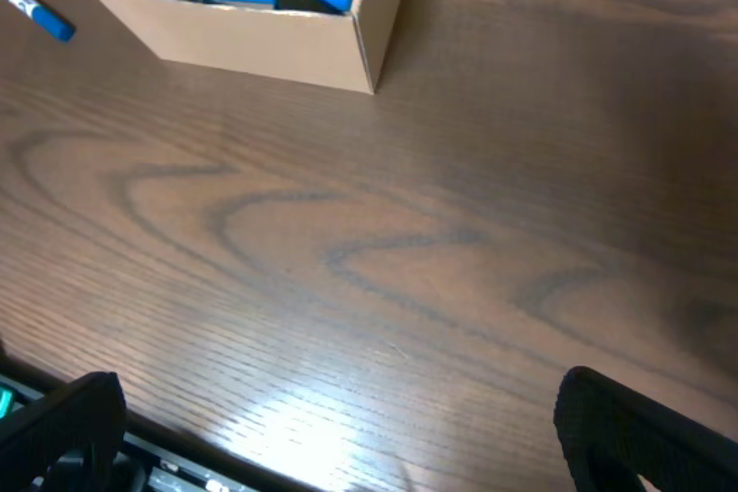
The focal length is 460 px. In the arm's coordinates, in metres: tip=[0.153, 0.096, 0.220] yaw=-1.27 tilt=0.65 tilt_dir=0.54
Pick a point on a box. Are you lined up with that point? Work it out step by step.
Box: pixel (300, 46)
Where the gripper would land if lowered vertically: (396, 351)
Offset right in the image ≈ -0.056 m
Offset up in the image ≈ 0.198 m
Image right, in the arm's axes = (cos(yaw), sin(yaw)) = (cos(-1.27), sin(-1.27)) = (0.296, -0.955)
Image up, in the arm's axes = (-sin(yaw), cos(yaw)) = (0.955, 0.296)
Move = offset right × image right + offset up × image up = -0.056 × (0.296, -0.955) + 0.198 × (0.955, 0.296) = (0.173, 0.112) m
Target = tip + move = (0.153, 0.096) + (0.173, 0.112) = (0.326, 0.208) m
Distance to move = √(0.173² + 0.112²) = 0.206 m
Lined up (within 0.02 m)? 0.206 ≥ 0.02, so no
